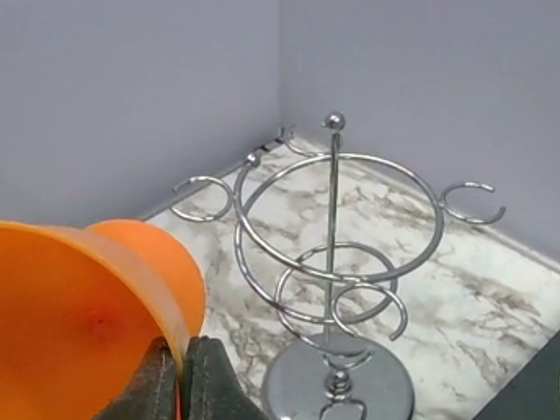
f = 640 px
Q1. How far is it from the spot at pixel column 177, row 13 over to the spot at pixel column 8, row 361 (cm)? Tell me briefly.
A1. Estimated: 70.0 cm.

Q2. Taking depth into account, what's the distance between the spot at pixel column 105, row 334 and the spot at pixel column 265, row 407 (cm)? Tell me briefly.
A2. 44.8 cm

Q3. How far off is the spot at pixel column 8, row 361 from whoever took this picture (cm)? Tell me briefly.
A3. About 16.8 cm.

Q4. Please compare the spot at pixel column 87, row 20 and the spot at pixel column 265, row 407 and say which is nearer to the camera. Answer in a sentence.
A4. It looks like the spot at pixel column 265, row 407 is nearer.

